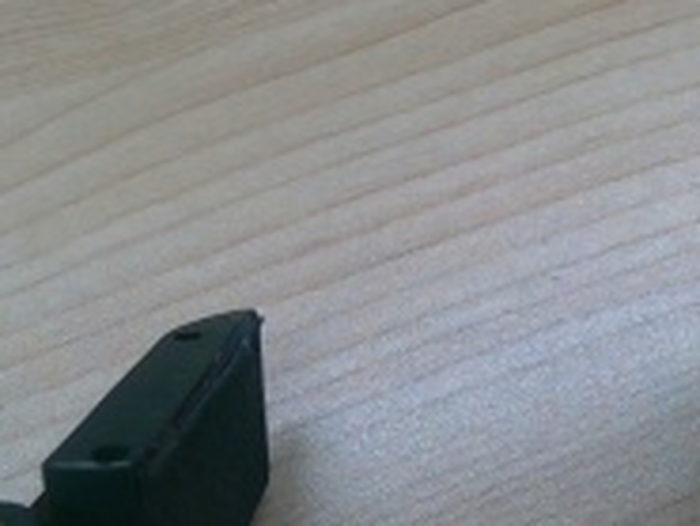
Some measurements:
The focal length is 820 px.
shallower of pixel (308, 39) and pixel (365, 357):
Pixel (365, 357)
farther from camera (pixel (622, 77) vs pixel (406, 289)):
Pixel (622, 77)
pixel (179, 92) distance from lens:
15.0 centimetres
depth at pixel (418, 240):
12.9 centimetres
